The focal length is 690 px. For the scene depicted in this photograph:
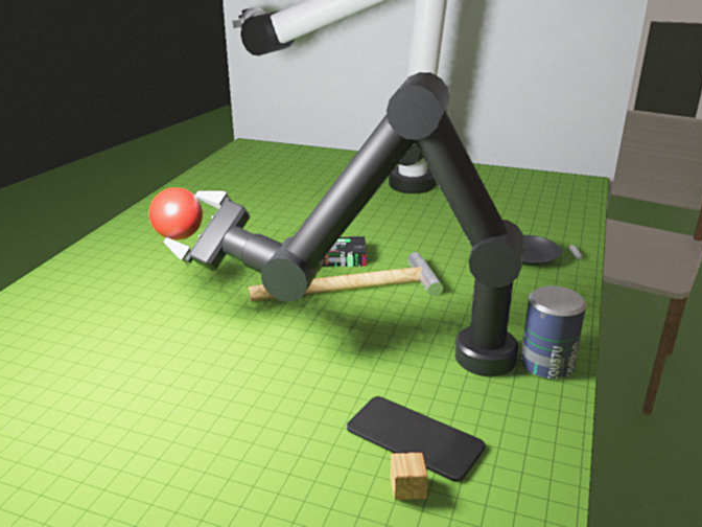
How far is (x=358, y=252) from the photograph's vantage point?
48.66 inches

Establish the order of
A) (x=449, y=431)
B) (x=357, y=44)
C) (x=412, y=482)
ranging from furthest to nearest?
(x=357, y=44) → (x=449, y=431) → (x=412, y=482)

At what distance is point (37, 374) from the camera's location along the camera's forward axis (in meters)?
0.965

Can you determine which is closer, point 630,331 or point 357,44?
point 357,44

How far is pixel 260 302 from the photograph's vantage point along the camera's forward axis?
1.139 metres

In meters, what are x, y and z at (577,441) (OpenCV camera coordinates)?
(0.275, 0.217, 0.856)

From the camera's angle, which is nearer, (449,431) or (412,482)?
(412,482)

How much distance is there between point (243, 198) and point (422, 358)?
68.7cm

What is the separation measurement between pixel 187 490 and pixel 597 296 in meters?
0.732

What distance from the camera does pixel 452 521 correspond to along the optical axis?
29.39 inches

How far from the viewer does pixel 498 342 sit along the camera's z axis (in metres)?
0.961

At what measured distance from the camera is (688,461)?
2.079 meters

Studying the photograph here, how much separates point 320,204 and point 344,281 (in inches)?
11.00

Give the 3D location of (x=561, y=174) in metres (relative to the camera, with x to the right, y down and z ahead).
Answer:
(0.495, -0.211, 1.654)

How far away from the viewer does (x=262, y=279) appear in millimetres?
925

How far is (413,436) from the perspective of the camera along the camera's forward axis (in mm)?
849

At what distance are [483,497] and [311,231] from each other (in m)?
0.382

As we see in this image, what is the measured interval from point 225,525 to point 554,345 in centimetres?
48.1

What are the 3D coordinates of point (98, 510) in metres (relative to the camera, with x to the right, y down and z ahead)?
(-0.278, 0.272, 0.752)

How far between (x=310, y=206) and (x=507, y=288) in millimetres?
657

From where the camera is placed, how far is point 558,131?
1.625 metres

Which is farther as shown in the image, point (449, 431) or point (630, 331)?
point (630, 331)

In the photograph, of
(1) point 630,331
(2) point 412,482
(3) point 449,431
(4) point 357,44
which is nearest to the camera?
(2) point 412,482
